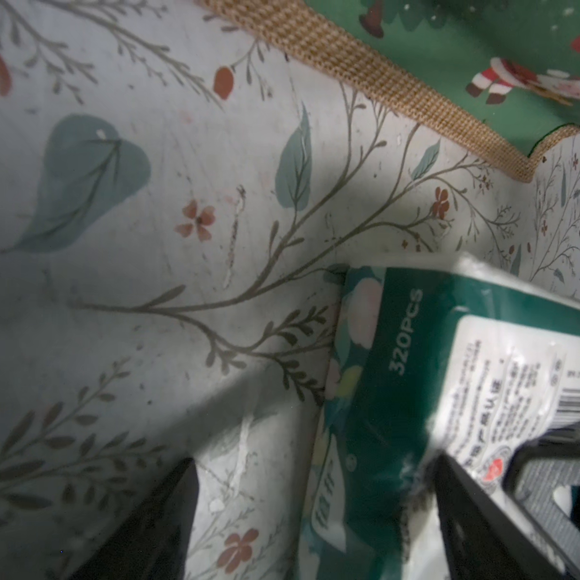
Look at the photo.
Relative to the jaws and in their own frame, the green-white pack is 4.0 cm right, 3.0 cm up and 0.9 cm forward.
